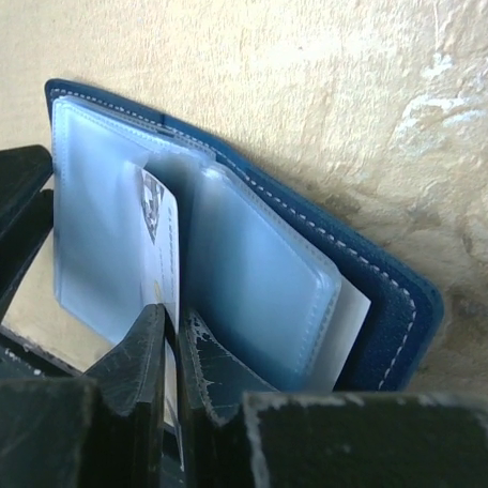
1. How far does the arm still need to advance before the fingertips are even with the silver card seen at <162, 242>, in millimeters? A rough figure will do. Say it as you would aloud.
eleven millimetres
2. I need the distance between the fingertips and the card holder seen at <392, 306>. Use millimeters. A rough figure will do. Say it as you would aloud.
sixty-six millimetres
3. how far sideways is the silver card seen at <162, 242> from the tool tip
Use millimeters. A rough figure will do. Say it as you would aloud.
left three millimetres
